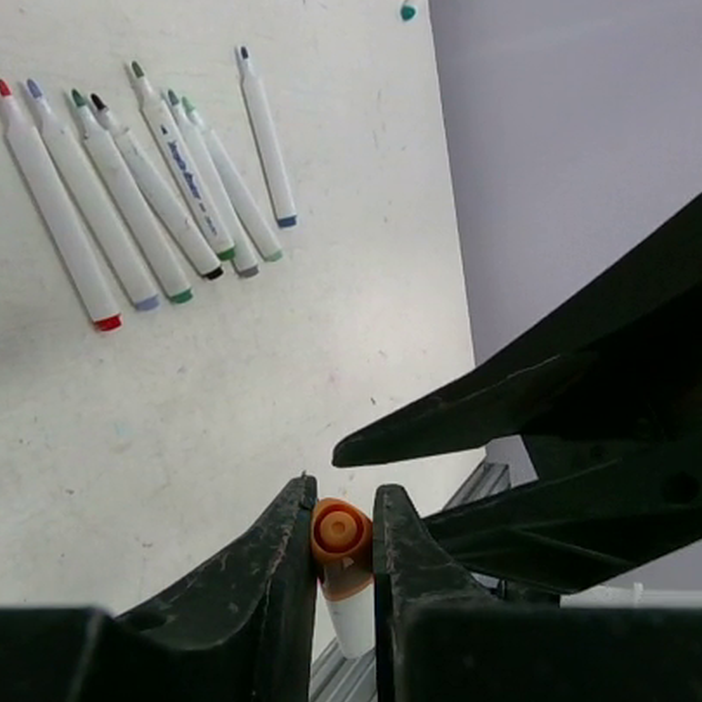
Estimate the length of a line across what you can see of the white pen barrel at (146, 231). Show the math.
Physical size ≈ 8.9 cm
Edge pixels: (93, 133), (182, 297)
Size in the image = √((182 − 93)² + (297 − 133)²) = 187 px
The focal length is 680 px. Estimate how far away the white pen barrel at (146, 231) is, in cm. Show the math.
Depth = focal length × physical size ÷ size in the image = 680 × 8.9 ÷ 187 = 32.4 cm
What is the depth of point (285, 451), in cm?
46.7
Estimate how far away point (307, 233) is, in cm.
49.6
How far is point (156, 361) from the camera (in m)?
0.362
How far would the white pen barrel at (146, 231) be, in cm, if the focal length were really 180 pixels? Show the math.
Depth = focal length × physical size ÷ size in the image = 180 × 8.9 ÷ 187 = 8.6 cm
